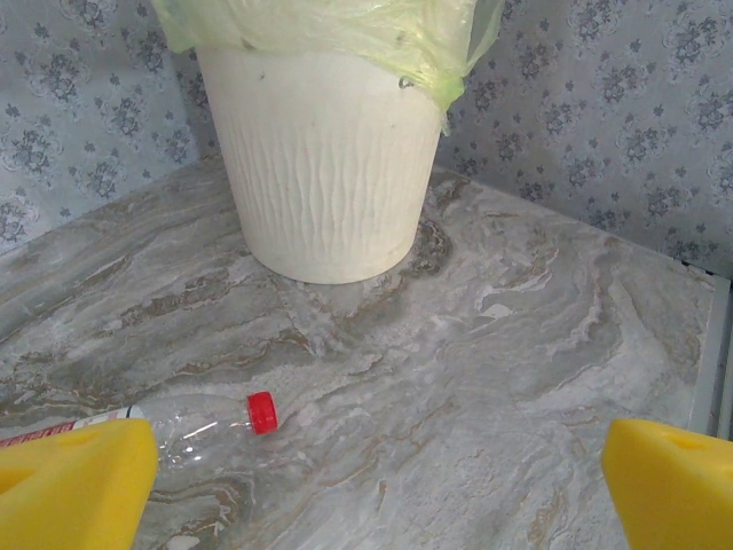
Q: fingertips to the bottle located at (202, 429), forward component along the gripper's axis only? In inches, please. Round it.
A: about 9 inches
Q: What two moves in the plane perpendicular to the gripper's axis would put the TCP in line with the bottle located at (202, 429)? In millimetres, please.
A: left 149 millimetres, then down 210 millimetres
